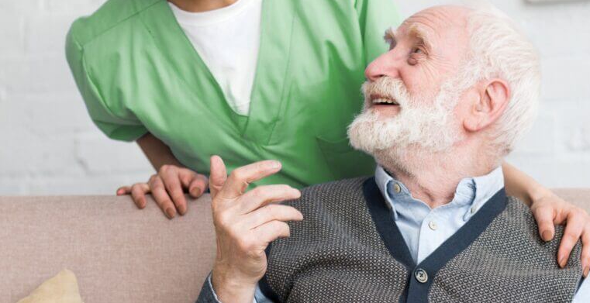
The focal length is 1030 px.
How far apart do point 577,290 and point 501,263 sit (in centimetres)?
11

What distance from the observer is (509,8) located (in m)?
2.30

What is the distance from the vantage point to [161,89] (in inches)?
67.8

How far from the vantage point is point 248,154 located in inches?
68.0

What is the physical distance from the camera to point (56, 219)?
1684 mm

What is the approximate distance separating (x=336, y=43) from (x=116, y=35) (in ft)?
1.23

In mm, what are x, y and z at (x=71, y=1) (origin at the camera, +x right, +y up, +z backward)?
(-569, 384, -2606)

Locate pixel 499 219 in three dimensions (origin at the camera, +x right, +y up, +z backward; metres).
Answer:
(0.28, -0.09, -1.45)

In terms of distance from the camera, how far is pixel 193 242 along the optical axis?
5.46ft

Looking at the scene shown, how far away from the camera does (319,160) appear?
1.75 m

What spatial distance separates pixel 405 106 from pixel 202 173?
46 centimetres

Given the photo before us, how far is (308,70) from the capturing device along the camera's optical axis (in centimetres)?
170

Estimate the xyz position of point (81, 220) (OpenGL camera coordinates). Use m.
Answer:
(-0.35, -0.11, -1.69)

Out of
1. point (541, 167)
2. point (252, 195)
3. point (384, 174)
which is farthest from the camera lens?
point (541, 167)

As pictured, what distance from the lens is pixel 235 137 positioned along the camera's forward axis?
172cm

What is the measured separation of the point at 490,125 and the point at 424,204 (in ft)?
0.54

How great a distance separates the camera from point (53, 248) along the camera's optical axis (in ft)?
5.42

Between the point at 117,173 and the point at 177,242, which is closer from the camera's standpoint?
the point at 177,242

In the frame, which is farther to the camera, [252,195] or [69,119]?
[69,119]

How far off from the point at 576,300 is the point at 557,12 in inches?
40.4

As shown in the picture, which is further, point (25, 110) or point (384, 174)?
point (25, 110)

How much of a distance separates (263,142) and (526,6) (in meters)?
0.85

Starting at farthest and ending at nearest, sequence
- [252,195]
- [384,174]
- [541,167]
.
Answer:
[541,167], [384,174], [252,195]
